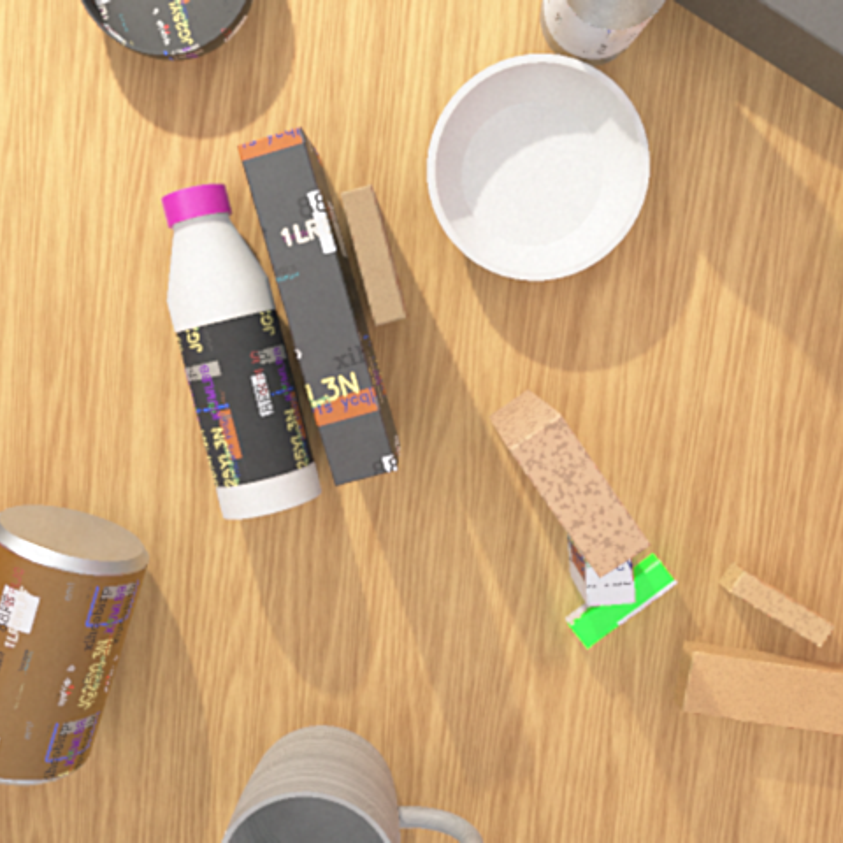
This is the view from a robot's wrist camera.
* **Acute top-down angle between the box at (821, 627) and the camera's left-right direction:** 31 deg
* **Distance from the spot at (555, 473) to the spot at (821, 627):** 0.187m
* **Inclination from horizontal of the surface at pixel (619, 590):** 0 deg
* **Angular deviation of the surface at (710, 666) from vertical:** 90 deg
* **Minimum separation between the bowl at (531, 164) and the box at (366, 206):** 0.023m
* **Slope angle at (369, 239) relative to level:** 0 deg
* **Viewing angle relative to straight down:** 7 deg
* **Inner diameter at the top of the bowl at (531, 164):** 0.091m
